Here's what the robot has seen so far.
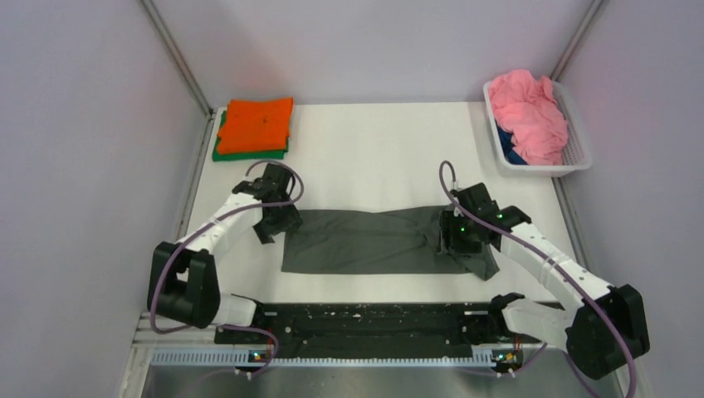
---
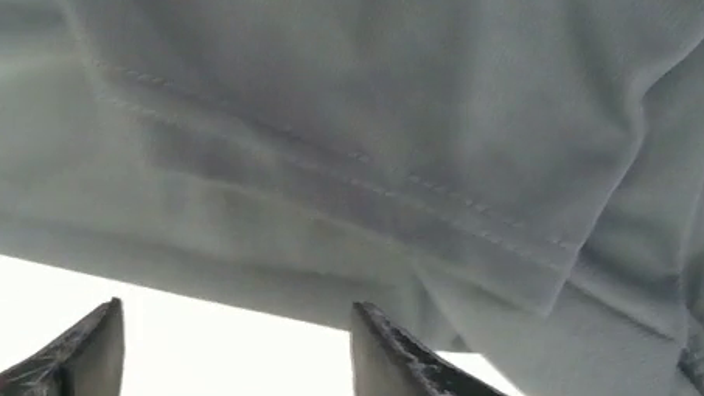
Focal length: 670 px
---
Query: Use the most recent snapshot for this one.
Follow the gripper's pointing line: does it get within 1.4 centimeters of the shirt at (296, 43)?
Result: no
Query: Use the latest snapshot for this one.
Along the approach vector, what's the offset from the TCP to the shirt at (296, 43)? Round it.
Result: approximately 7 centimeters
